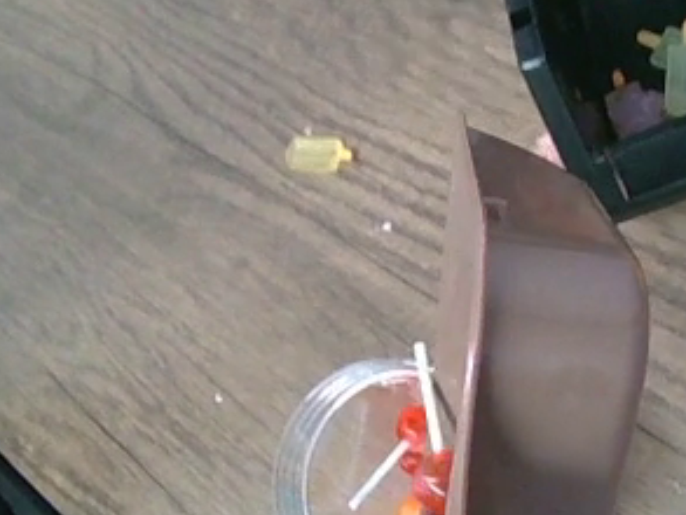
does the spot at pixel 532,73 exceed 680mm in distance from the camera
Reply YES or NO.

NO.

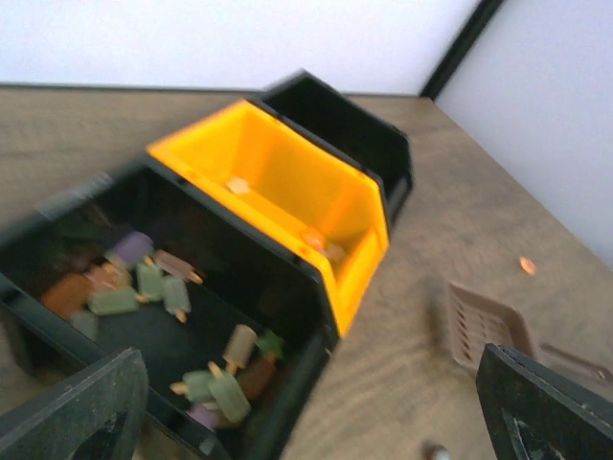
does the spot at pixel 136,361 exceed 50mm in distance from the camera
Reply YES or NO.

YES.

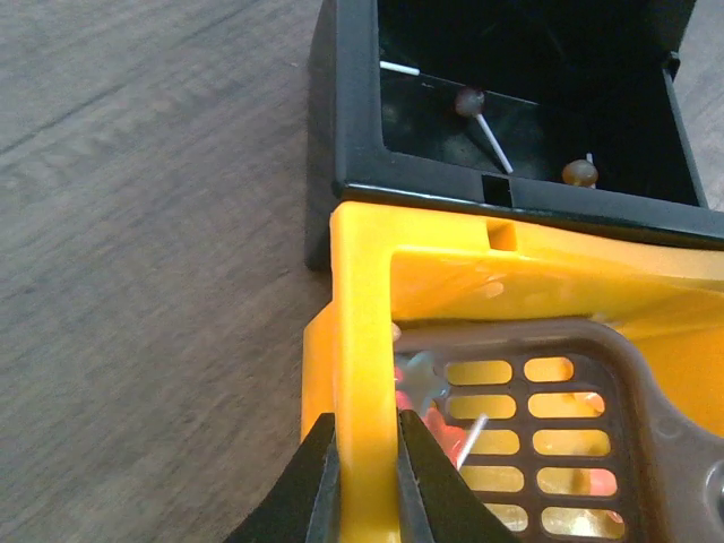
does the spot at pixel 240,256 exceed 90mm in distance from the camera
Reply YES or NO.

YES.

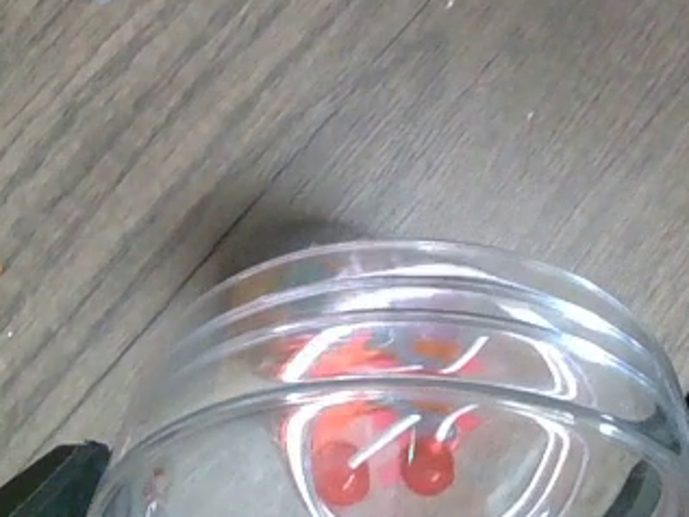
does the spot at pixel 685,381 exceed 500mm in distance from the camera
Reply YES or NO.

NO.

